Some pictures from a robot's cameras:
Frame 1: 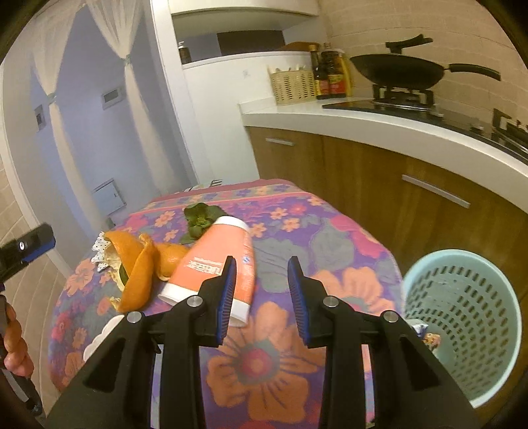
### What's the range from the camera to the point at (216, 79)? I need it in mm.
It's about 619 mm away.

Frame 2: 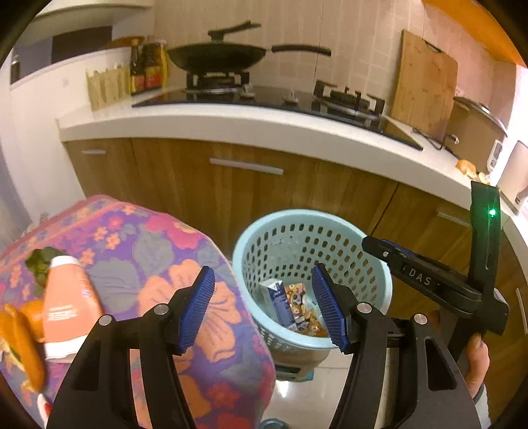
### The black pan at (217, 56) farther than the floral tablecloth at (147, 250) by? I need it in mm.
Approximately 186 mm.

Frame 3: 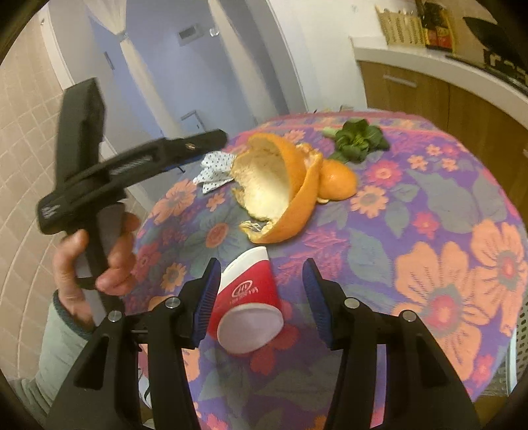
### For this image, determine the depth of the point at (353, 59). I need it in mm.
Its depth is about 517 mm.

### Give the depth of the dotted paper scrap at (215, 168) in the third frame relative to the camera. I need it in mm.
Close to 296 mm.

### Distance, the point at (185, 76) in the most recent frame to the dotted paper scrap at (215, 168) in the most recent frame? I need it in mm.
Somewhere around 1933 mm.

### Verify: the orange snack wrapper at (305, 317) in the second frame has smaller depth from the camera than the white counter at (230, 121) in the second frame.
no

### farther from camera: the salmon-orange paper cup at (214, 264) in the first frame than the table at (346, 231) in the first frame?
no

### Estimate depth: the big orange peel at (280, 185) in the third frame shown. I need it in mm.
Close to 224 mm.

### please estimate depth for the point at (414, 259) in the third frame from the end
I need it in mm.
About 356 mm from the camera.

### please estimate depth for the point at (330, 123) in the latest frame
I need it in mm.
Its depth is about 336 mm.

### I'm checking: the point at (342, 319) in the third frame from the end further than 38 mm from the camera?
yes

